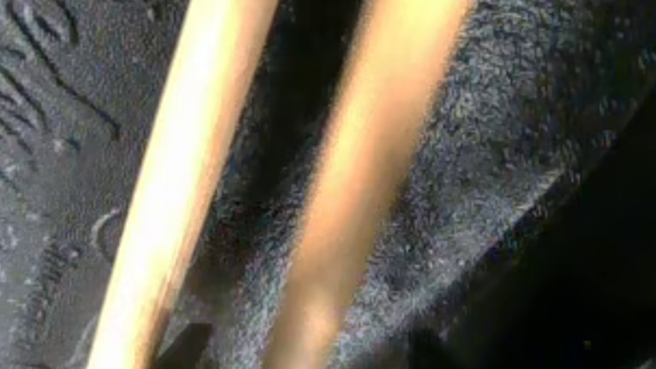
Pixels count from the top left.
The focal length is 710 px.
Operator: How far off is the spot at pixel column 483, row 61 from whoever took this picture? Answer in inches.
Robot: Approx. 3.0 in
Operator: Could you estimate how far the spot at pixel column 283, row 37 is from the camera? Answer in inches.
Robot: Approx. 2.7 in
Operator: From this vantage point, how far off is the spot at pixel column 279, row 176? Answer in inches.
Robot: Approx. 3.3 in
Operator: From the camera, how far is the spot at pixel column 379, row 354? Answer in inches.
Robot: Approx. 4.5 in
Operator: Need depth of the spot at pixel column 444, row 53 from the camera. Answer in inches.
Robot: Approx. 2.5 in
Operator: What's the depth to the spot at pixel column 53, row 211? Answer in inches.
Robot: Approx. 3.6 in
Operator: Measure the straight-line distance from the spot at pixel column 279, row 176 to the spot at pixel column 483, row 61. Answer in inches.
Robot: Approx. 1.1 in
